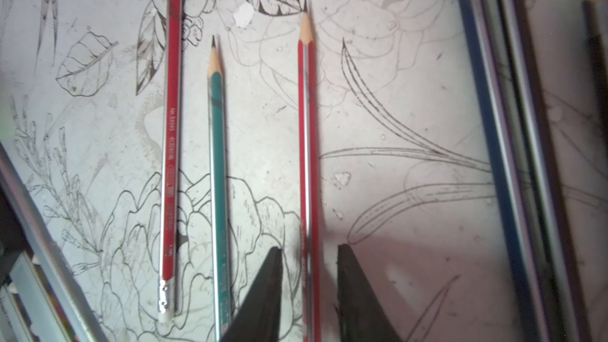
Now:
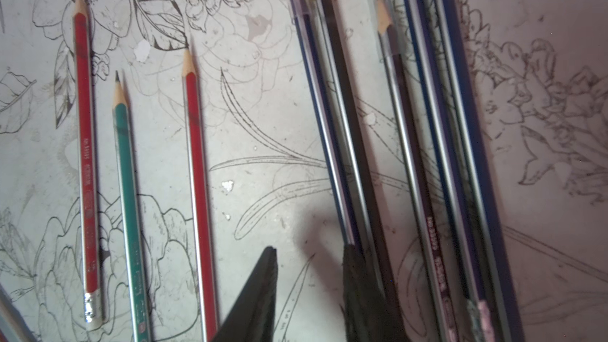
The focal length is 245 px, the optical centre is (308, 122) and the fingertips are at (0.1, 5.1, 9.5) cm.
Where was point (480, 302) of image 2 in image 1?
out of view
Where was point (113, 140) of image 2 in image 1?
[205, 112]
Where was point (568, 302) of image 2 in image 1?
out of view
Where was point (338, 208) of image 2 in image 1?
[507, 223]
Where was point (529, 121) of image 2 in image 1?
out of view
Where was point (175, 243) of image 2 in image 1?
[269, 238]
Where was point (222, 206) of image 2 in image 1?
[333, 201]
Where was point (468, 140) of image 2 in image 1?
out of view
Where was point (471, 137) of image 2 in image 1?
out of view
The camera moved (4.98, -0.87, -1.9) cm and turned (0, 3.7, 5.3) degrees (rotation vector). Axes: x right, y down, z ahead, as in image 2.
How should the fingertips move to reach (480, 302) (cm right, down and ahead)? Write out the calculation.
Same point in image 1: out of view, so can't triangulate
Depth ≈ 8.7 cm
Right of the camera ≈ 6.2 cm
Down from the camera ≈ 6.0 cm
From the fingertips = (right, down, depth) - fingertips = (6.2, 6.0, 8.7) - (0.1, 5.1, 9.5) = (6.1, 0.9, -0.8) cm
Is that point where the fingertips would close? no
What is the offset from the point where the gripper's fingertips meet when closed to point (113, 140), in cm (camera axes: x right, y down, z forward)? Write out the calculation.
Same point in image 1: (205, 112)
Lens distortion: small
With the camera's turn undone = (205, 112) rotated by (0, -3.7, -5.3) degrees = (185, 122)
Disparity in x = 185 - 113 = 72 px
Pixels from centre = 185 - 308 = -123 px
Depth = (focal length · move right - pixels from centre · move ahead) / disparity = (245 · 4.98 - (-123) · (-1.9)) / 72 = (1220.1 - 233.7) / 72 = 986.4 / 72 = 13.7 cm
Right of the camera = (x - centre x) · depth / focal length = (113 - 308) · 13.7 / 245 = -10.9 cm
Down from the camera = (y - centre y) · depth / focal length = (140 - 122) · 13.7 / 245 = 1.0 cm
From the fingertips = (right, down, depth) - fingertips = (-10.9, 1.0, 13.7) - (0.1, 5.1, 9.5) = (-11.0, -4.1, 4.2) cm
Is that point where the fingertips would close? no
